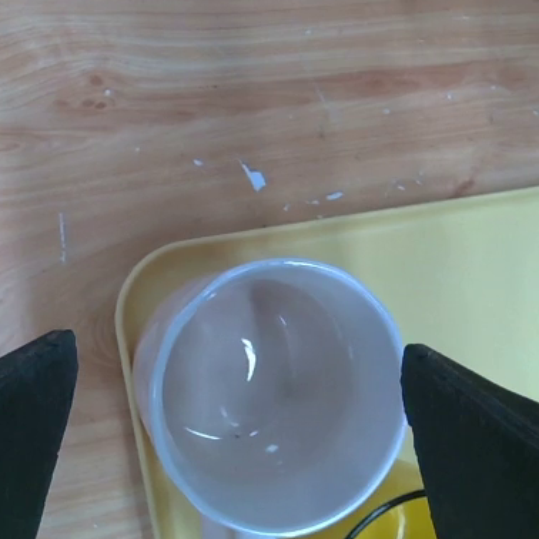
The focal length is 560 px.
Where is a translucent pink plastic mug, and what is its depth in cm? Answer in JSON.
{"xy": [267, 362], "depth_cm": 25.7}
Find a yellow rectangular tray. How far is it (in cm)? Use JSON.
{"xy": [536, 285], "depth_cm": 30.6}
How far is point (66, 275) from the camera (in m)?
0.24
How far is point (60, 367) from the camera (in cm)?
13.7
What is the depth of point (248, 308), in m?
0.25
